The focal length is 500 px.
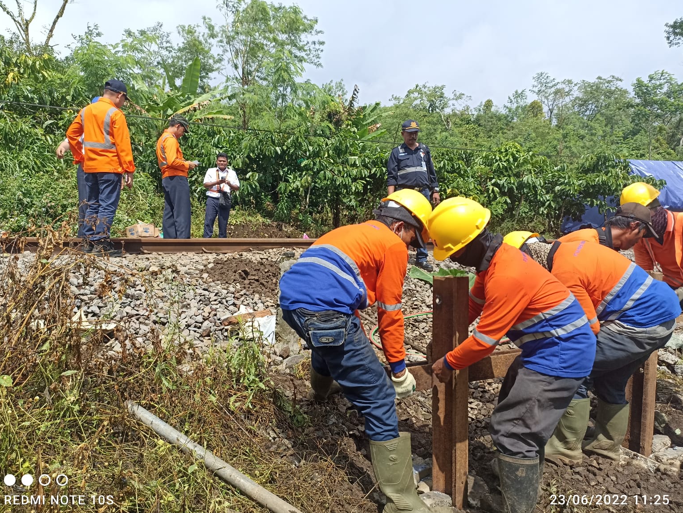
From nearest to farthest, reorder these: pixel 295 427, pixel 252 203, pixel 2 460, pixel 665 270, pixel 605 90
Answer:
pixel 2 460 < pixel 295 427 < pixel 665 270 < pixel 252 203 < pixel 605 90

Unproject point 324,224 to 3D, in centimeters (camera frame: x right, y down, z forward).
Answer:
(-39, -74, 1138)

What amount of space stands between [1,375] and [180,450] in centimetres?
107

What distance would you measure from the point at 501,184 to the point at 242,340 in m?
9.44

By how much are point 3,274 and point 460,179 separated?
33.2 ft

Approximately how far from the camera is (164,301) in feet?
17.0

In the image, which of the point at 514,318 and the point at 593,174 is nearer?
the point at 514,318

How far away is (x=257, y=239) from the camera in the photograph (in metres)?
7.60

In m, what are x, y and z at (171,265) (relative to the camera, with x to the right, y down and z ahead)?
(-2.03, 0.11, 5.93)

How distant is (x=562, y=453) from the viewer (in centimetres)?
386

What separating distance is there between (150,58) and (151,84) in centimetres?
592

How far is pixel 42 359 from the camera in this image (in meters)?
2.90

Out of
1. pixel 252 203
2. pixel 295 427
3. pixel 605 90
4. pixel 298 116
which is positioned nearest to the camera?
pixel 295 427

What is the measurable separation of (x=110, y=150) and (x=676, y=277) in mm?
6494

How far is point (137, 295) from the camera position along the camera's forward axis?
204 inches

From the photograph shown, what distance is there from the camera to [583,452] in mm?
4104

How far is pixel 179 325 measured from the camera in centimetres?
461

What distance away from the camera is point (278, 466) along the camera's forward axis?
10.6 feet

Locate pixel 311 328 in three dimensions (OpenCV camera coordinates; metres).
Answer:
(-0.17, 0.42, 2.89)

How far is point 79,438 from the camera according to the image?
116 inches

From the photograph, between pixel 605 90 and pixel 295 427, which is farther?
pixel 605 90

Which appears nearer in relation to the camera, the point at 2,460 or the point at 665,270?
the point at 2,460

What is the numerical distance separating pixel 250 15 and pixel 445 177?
73.0 feet
